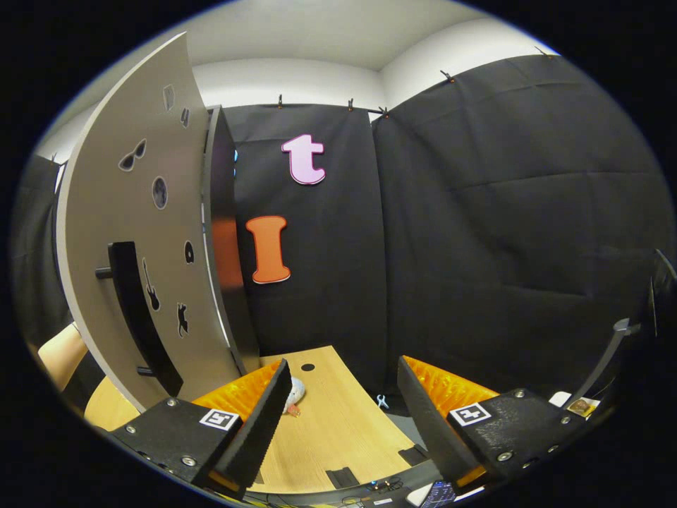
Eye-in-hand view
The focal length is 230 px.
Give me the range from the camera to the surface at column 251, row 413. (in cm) Estimated at 7.0 cm.
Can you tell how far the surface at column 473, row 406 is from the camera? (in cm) About 5.8 cm.
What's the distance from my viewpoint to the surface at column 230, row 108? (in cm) The camera is 68.1 cm from the surface at column 230, row 108.
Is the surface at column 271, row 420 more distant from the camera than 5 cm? Yes.
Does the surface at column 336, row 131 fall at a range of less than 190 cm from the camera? Yes.
